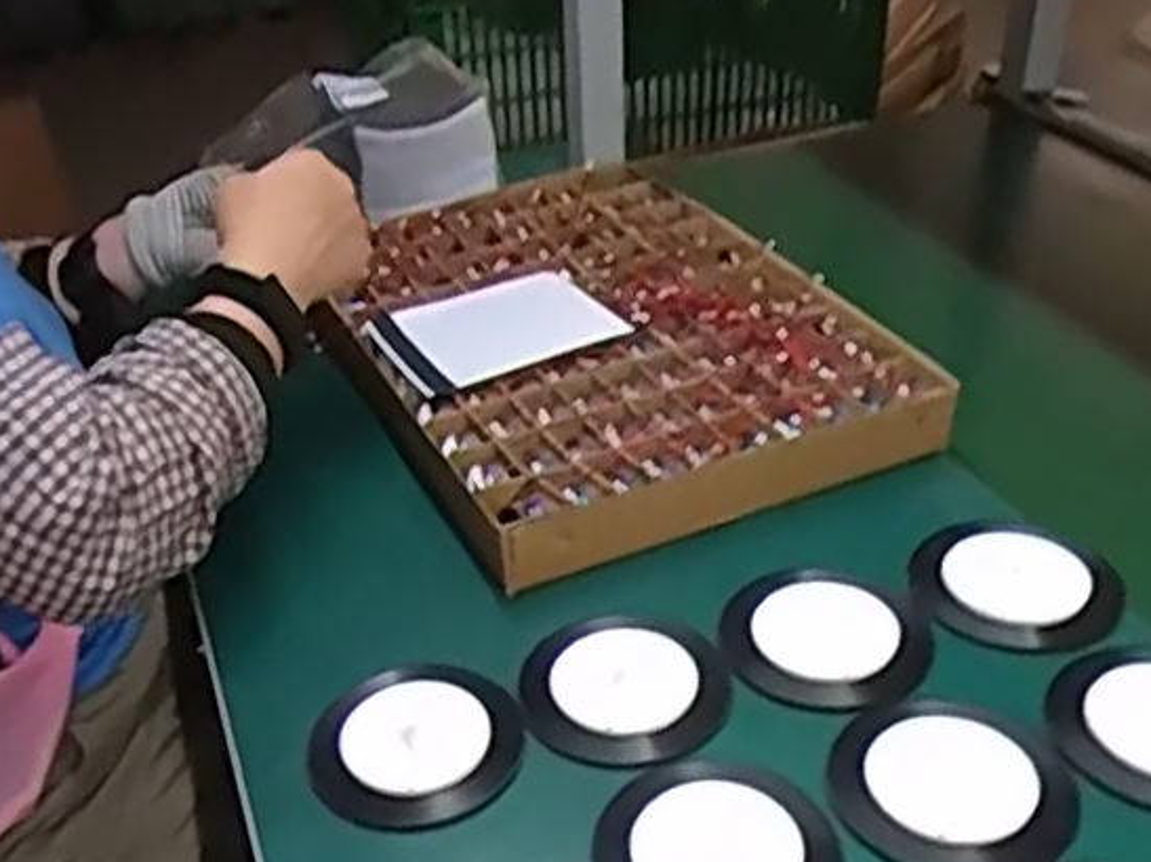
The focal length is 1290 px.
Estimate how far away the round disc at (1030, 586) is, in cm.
66.2
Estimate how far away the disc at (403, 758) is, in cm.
60.5
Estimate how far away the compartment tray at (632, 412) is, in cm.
85.8
